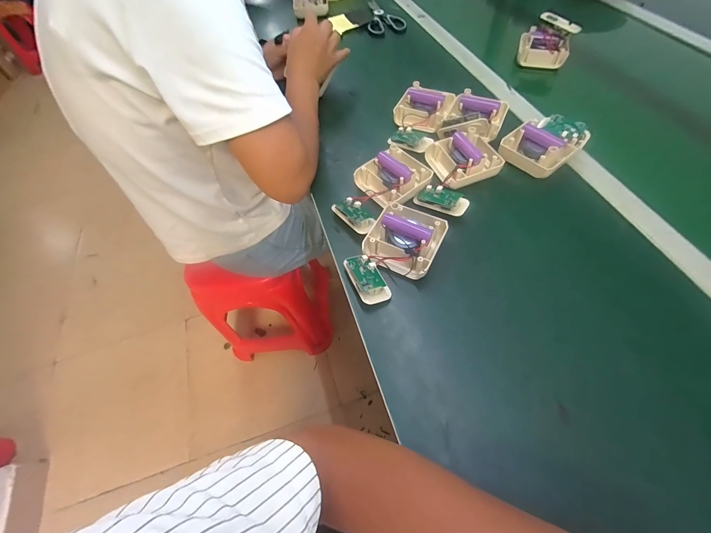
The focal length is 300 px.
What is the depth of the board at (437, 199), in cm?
43.5
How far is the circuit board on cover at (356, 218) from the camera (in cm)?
43.2
